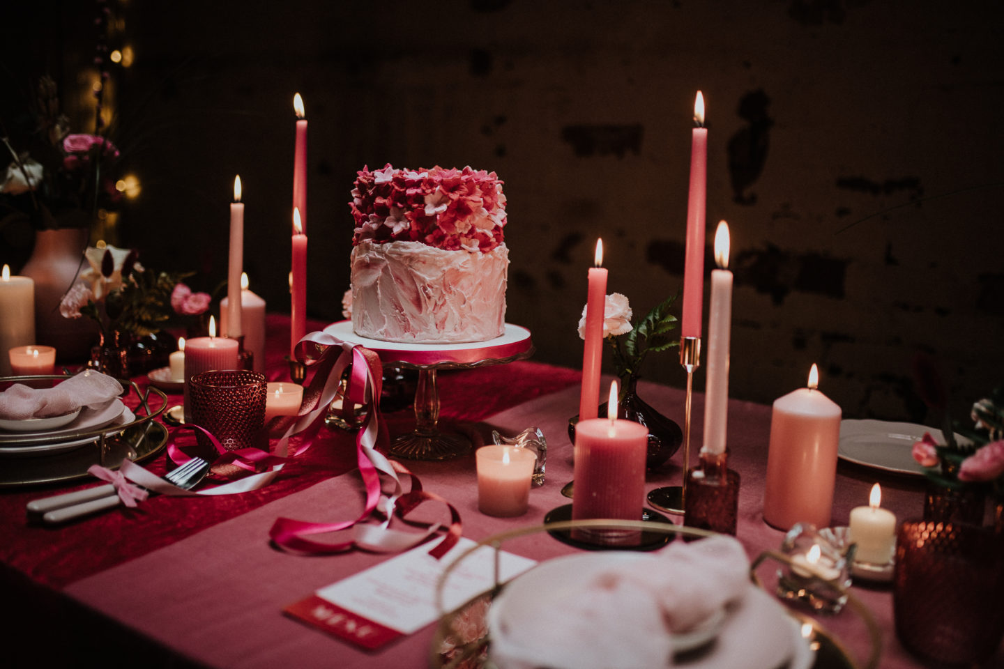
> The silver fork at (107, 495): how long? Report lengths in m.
0.188 m
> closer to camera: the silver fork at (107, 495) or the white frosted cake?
the silver fork
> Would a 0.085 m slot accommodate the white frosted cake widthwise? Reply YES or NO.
NO
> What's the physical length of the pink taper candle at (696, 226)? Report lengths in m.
0.235 m
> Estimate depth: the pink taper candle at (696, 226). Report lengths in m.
1.014 m
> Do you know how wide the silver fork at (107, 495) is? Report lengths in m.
0.023 m
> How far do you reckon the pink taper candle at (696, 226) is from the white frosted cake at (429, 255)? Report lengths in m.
0.371 m
